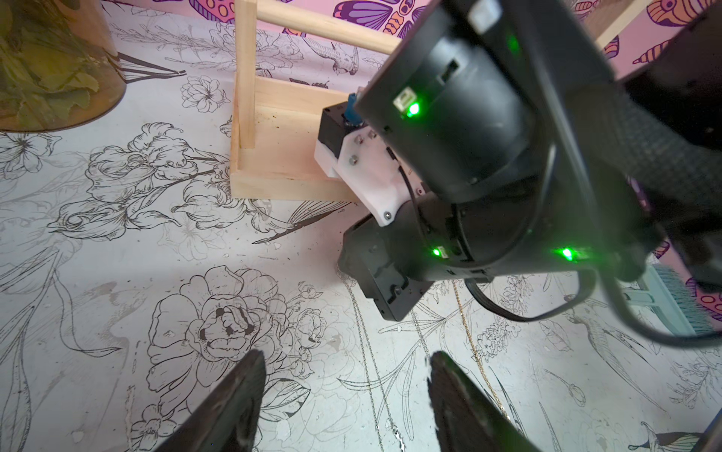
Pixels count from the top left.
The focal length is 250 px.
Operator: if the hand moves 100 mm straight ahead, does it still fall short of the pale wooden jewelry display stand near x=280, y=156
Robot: yep
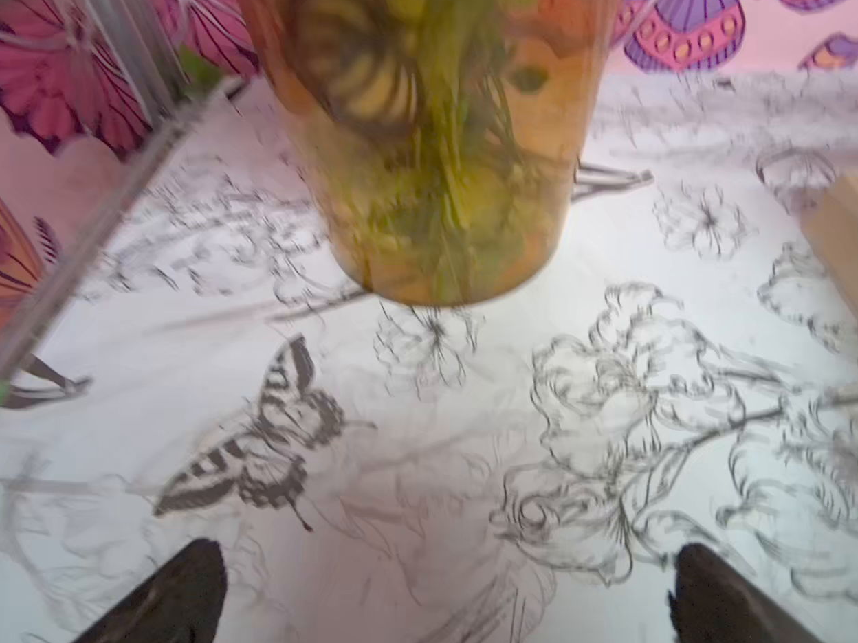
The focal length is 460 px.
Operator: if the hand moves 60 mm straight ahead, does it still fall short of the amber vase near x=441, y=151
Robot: yep
